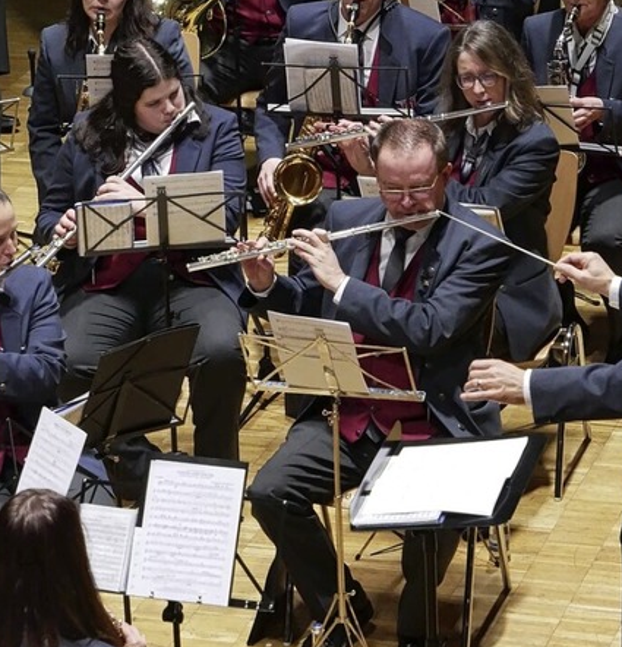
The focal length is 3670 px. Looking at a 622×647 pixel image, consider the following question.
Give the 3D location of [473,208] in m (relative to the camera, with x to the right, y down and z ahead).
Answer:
(0.44, -0.31, 10.01)

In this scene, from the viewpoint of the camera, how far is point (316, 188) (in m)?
11.3

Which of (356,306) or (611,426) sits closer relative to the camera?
(356,306)

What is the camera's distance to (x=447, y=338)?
9365 mm

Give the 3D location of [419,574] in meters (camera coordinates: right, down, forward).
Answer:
(0.27, 0.64, 9.30)

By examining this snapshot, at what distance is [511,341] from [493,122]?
0.76m

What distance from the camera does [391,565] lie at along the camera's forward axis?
1033 centimetres

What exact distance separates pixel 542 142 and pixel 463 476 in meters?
3.88

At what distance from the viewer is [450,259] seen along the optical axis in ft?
31.0

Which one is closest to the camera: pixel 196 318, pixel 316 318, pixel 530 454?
pixel 530 454

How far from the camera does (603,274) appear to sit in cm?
755

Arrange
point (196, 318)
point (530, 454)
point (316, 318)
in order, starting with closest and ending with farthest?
point (530, 454) < point (316, 318) < point (196, 318)

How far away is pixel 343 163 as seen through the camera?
478 inches

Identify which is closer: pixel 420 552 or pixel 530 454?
pixel 530 454

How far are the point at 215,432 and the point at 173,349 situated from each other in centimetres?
186

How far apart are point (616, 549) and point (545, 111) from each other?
183cm

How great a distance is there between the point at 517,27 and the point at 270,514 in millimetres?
5929

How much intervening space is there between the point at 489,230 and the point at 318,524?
894mm

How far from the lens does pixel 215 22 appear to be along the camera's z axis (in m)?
14.7

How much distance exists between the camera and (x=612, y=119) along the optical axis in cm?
1214

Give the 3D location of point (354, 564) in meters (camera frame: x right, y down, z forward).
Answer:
(0.12, 0.68, 10.33)

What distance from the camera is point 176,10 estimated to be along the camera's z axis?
14740 mm
